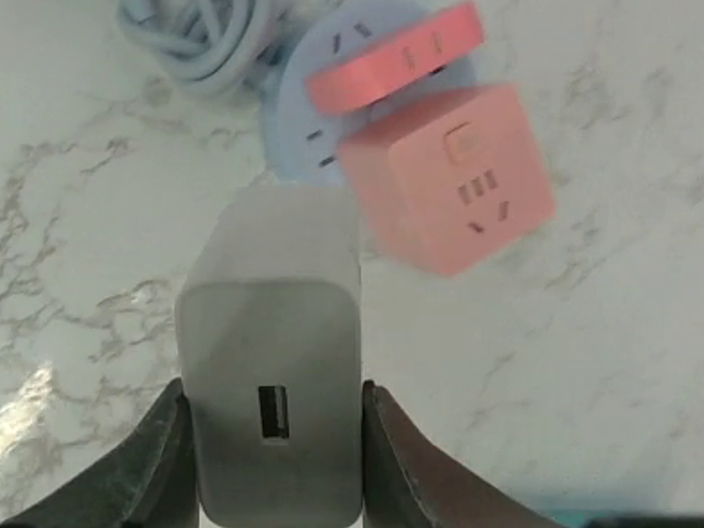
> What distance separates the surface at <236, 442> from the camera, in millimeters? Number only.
123
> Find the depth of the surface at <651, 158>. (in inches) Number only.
16.4
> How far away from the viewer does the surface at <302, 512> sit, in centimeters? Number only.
12.9
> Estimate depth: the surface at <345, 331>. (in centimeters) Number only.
11.6
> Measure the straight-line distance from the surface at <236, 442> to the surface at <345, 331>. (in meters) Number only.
0.029
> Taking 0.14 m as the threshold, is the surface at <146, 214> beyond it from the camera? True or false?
true
